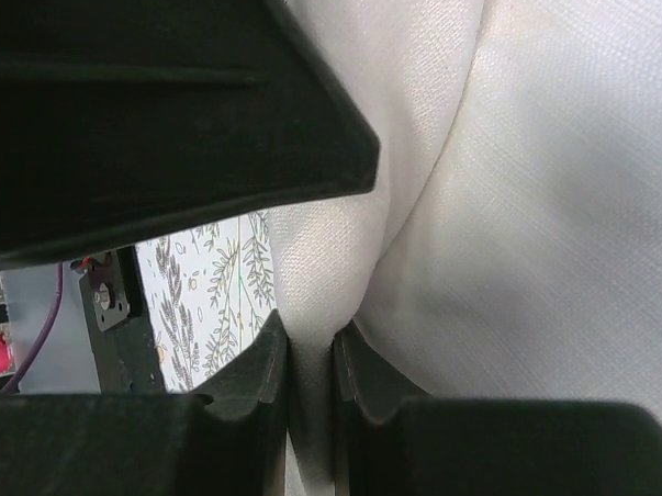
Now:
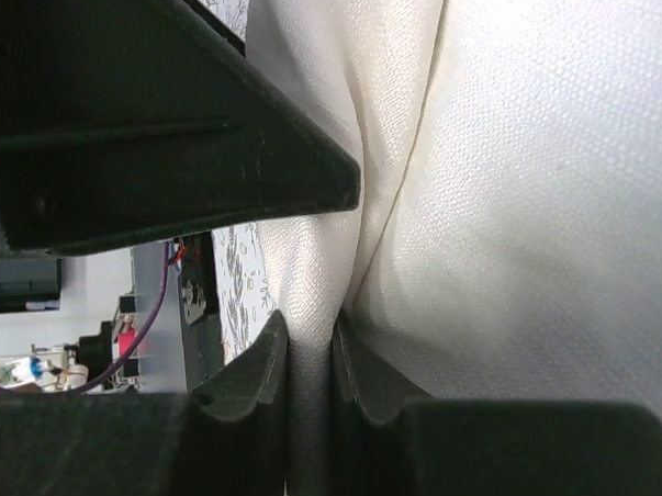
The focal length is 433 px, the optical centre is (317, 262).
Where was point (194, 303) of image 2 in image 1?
[112, 307]
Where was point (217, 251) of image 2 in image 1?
[142, 252]
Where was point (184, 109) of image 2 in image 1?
moved
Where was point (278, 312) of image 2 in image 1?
[275, 311]
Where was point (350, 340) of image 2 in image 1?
on the gripper
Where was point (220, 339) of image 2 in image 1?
[151, 343]
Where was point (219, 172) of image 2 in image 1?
moved
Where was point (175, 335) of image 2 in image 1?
[77, 343]
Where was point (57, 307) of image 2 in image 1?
out of view
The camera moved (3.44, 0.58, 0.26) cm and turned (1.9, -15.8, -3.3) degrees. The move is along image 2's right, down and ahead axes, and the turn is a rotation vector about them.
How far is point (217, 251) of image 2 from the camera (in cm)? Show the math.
In image 1: (142, 252)
Lens distortion: small
With the camera's turn undone = (142, 252) rotated by (-1.9, 15.8, 3.3) degrees = (270, 261)
Parallax in x = 270 − 217 = 53 px
Pixels from centre = 270 − 317 = -47 px
Depth = (focal length × move right − pixels from centre × move ahead) ÷ parallax = (433 × 3.44 − (-47) × 0.26) ÷ 53 = (1489.52 − (-12.22)) ÷ 53 = 1501.74 ÷ 53 = 28.3 cm
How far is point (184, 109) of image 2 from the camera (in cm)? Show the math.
In image 1: it moved, so can't triangulate
Depth ≈ 9.4 cm
